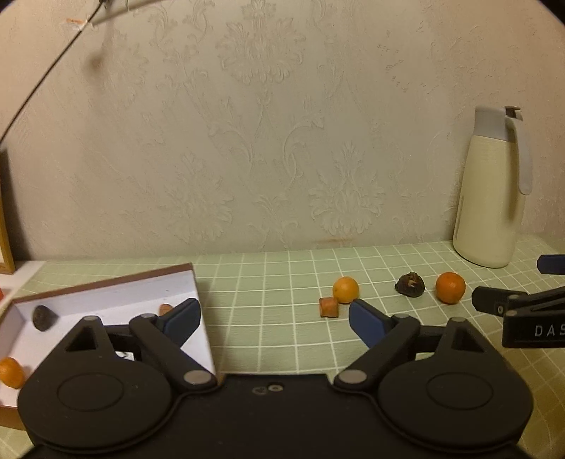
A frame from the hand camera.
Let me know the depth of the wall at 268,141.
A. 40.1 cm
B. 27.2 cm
A
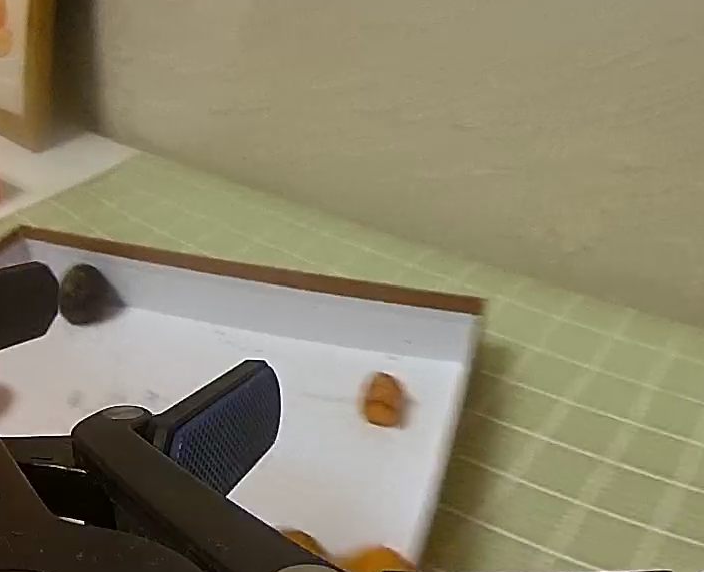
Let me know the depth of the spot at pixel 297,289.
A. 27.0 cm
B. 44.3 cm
B
